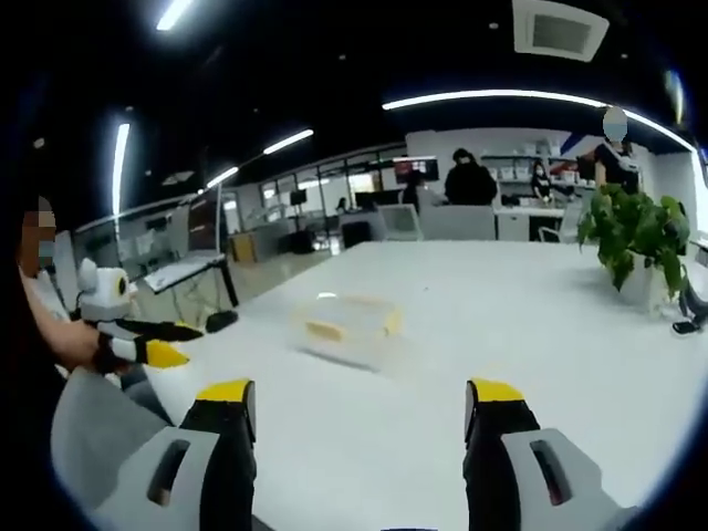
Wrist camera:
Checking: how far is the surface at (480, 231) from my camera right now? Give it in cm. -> about 132.3 cm
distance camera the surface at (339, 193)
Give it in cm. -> about 530.0 cm
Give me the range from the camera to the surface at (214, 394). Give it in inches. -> about 3.0 in
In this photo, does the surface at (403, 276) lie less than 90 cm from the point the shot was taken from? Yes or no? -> yes
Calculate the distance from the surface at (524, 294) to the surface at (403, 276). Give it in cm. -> about 36.9 cm
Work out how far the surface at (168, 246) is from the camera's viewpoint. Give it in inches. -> about 153.9 in
